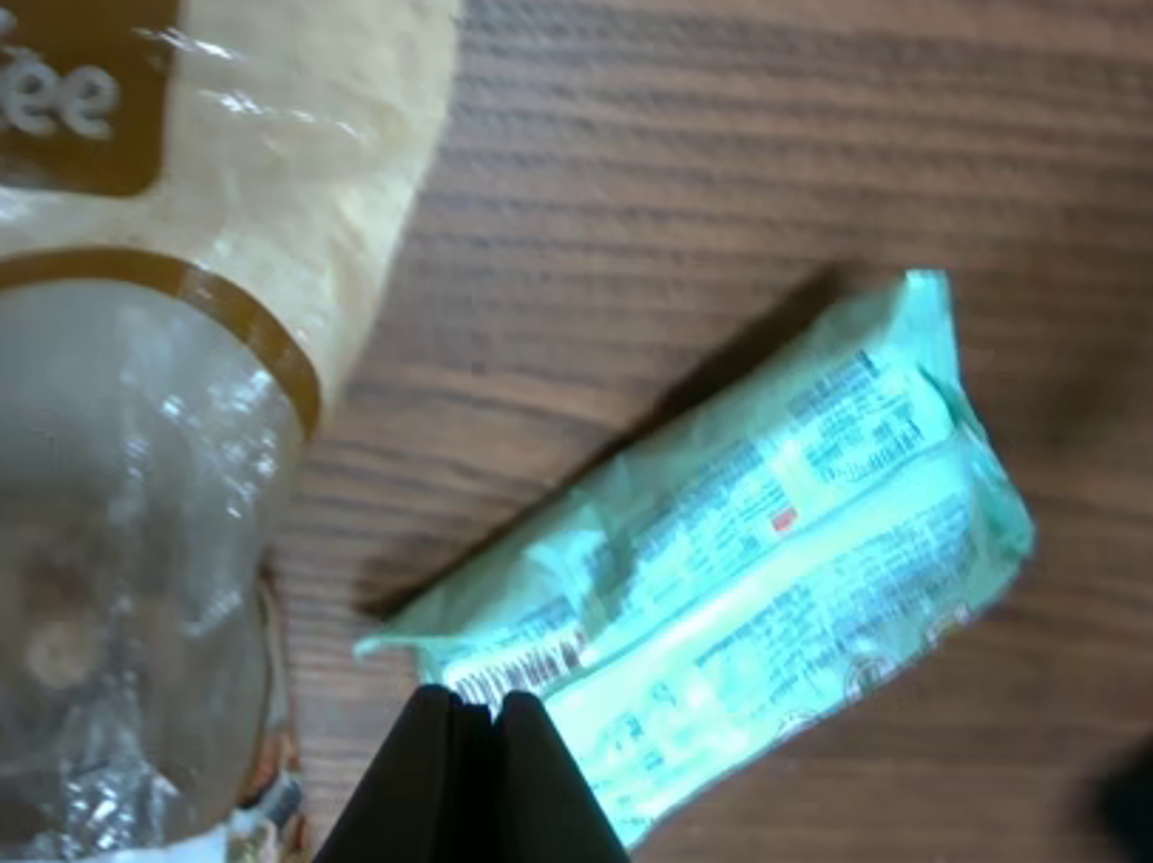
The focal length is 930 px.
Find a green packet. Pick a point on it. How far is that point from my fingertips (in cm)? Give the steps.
Where the fingertips would meet: pixel (465, 734), depth ≈ 9.5 cm
Green packet: pixel (765, 557), depth ≈ 17.1 cm
Forward = object depth - fingertip depth = 17.1 - 9.5 = 7.6 cm
Right of the fingertips ≈ 5.5 cm
Down from the fingertips ≈ -0.6 cm
Straight-line distance = sqrt(forward^2 + right^2 + down^2) = sqrt(7.6^2 + 5.5^2 + (-0.6)^2) = 9.4 cm
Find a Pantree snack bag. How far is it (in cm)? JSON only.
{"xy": [1, 140], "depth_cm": 12.6}
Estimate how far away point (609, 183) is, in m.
0.173
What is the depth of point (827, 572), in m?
0.178
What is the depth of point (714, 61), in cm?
17.2
